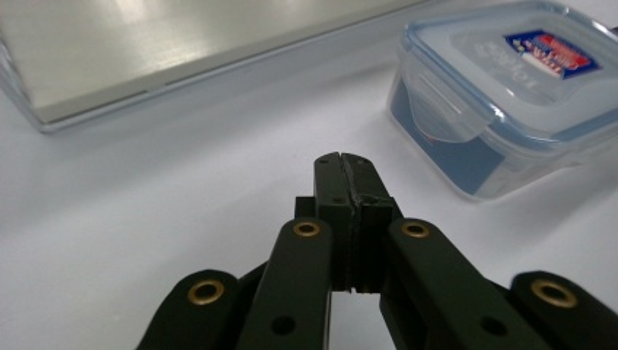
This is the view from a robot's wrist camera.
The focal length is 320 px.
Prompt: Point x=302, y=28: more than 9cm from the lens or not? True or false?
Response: True

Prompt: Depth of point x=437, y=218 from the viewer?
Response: Approx. 15.2cm

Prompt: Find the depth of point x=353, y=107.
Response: Approx. 19.2cm

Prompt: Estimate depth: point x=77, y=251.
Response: Approx. 12.4cm

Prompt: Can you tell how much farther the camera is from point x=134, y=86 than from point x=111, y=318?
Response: Approx. 5.6cm

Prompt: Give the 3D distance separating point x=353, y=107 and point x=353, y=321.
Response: Approx. 12.1cm

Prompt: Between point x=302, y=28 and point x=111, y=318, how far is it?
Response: Approx. 19.5cm

